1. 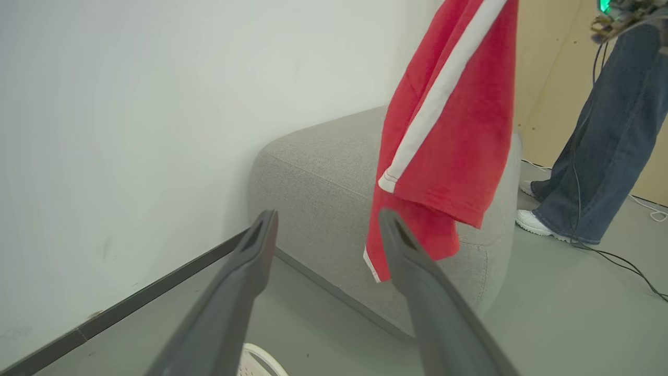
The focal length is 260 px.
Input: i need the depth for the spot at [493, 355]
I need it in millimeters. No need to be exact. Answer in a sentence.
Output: From the viewpoint of this photo, the spot at [493, 355] is 55 mm away.
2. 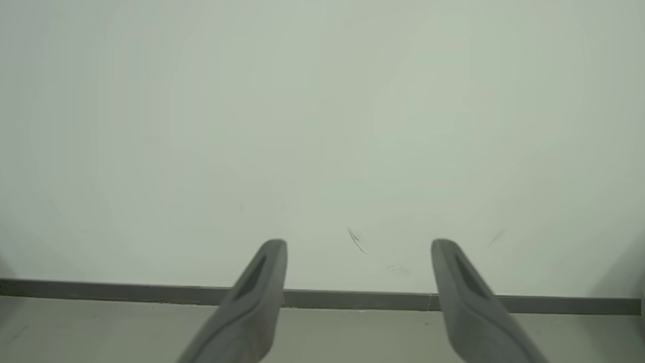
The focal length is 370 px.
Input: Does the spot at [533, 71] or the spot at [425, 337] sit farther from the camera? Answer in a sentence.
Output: Of the spot at [533, 71] and the spot at [425, 337], the one farther from the camera is the spot at [425, 337].
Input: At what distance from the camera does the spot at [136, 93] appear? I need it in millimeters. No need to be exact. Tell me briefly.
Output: The depth of the spot at [136, 93] is 557 mm.
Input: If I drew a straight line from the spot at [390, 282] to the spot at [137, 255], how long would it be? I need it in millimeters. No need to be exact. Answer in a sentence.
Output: The straight-line distance between the spot at [390, 282] and the spot at [137, 255] is 476 mm.
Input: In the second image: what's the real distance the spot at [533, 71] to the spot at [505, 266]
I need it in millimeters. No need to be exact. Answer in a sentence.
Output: Measured point to point, the spot at [533, 71] and the spot at [505, 266] are 364 mm apart.
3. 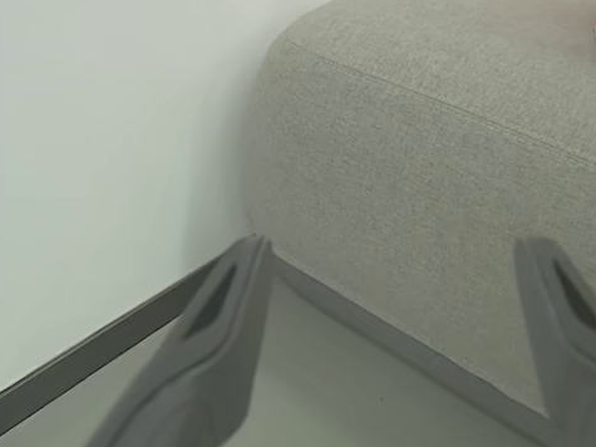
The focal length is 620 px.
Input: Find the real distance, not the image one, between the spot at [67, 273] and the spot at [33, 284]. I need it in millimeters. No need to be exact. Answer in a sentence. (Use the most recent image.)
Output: The Euclidean distance from the spot at [67, 273] to the spot at [33, 284] measures 30 mm.
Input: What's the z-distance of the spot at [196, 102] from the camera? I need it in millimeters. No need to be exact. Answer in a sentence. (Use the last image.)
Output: The picture puts the spot at [196, 102] at a depth of 597 mm.
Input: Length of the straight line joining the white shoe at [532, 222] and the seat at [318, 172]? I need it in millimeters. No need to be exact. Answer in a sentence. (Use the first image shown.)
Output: The distance of the white shoe at [532, 222] from the seat at [318, 172] is about 936 mm.
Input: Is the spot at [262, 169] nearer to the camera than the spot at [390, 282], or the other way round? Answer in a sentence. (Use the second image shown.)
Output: Of the spot at [390, 282] and the spot at [262, 169], the camera is closer to the spot at [262, 169].
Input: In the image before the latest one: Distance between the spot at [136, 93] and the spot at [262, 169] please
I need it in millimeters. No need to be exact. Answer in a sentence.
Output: The distance separating the spot at [136, 93] and the spot at [262, 169] is roughly 204 mm.
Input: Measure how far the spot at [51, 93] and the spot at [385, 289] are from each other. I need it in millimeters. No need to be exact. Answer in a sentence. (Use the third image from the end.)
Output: The spot at [51, 93] and the spot at [385, 289] are 576 mm apart.
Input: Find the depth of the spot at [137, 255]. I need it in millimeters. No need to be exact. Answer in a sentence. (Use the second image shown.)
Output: The z-distance from the camera to the spot at [137, 255] is 713 mm.
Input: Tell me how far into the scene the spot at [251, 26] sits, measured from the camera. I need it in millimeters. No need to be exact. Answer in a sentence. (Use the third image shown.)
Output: The range from the camera to the spot at [251, 26] is 596 mm.
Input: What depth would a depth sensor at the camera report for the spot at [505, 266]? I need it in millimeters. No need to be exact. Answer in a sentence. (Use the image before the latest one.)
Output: Relative to the camera, the spot at [505, 266] sits at a depth of 655 mm.
